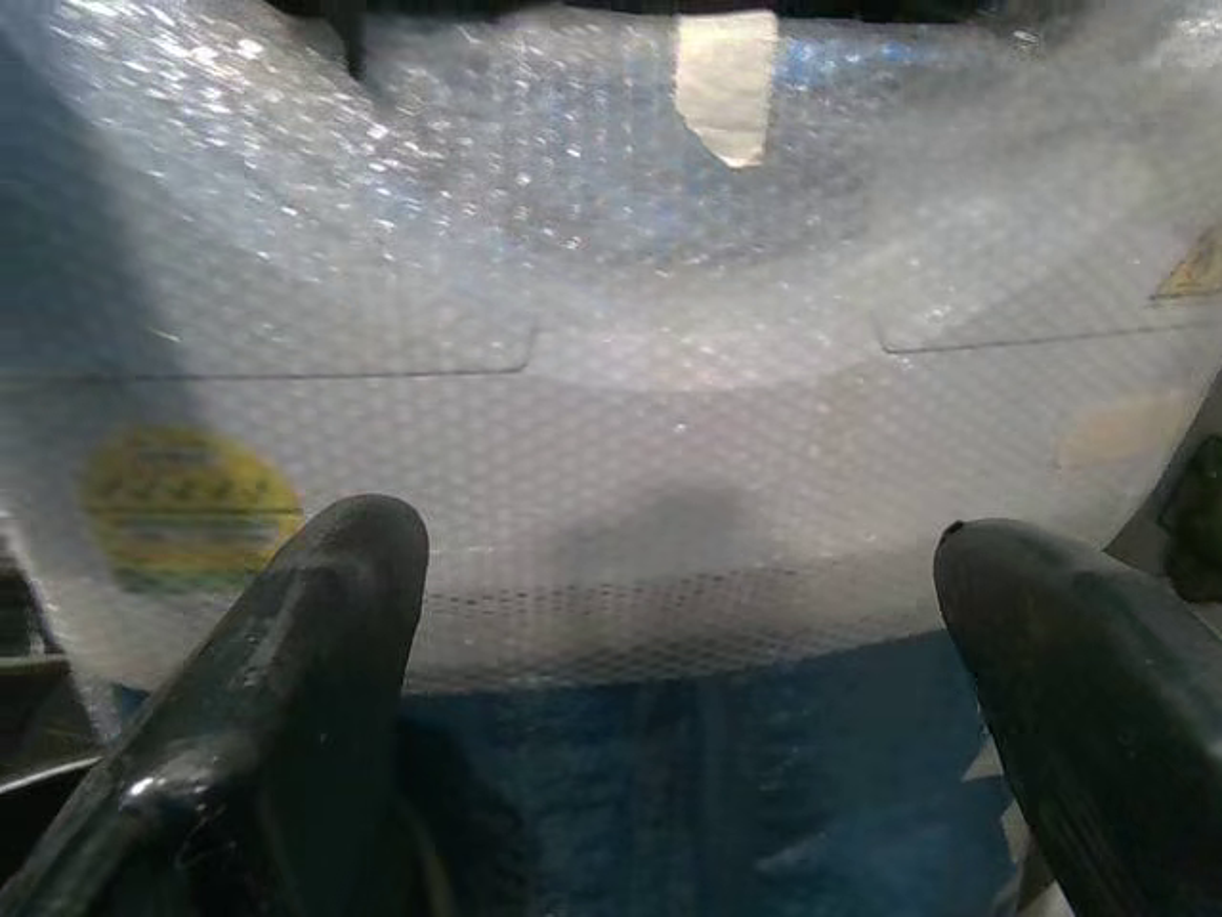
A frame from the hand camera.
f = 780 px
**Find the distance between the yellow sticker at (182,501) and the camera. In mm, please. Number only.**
299

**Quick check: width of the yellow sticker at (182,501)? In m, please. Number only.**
0.082

